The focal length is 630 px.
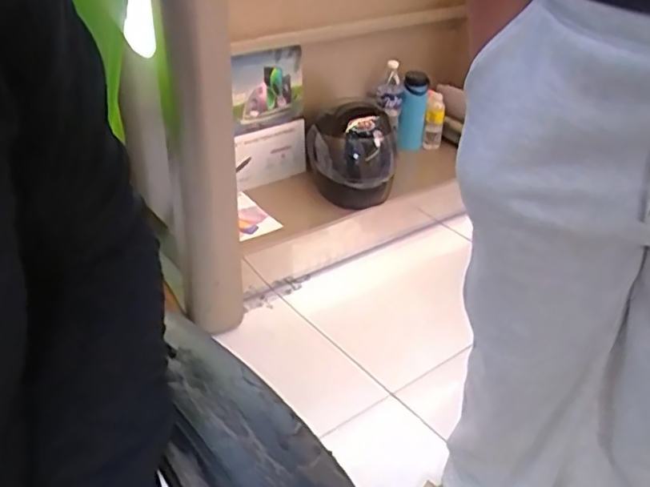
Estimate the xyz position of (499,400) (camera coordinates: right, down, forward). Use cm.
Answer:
(24.4, 22.0, 87.7)

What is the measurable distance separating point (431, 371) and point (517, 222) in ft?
2.871

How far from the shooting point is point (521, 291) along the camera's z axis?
0.701 meters

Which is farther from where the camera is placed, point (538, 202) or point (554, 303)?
point (554, 303)

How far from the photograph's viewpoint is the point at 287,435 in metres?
0.354

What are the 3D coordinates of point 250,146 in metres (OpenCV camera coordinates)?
(-0.213, -0.277, 1.801)

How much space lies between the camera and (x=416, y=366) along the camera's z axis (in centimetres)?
146.5

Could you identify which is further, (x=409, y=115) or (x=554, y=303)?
(x=409, y=115)

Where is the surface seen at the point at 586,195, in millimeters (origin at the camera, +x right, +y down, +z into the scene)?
(246, -45, 588)

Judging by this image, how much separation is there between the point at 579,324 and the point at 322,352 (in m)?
0.916

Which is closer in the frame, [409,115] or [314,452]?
[314,452]

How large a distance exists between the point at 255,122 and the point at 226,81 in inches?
19.16

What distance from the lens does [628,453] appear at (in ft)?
2.555

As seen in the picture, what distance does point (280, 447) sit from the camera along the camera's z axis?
34.7cm

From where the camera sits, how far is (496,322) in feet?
2.551

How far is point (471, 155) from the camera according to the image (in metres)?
0.614

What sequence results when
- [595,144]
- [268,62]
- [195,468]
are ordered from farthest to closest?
[268,62] → [595,144] → [195,468]

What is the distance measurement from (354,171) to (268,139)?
0.931ft

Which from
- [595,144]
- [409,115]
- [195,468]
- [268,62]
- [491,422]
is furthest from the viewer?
[409,115]

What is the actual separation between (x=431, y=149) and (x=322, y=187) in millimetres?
423

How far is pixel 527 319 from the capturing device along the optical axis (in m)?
0.731

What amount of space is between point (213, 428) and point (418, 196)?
72.52 inches

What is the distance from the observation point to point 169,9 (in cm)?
115.1
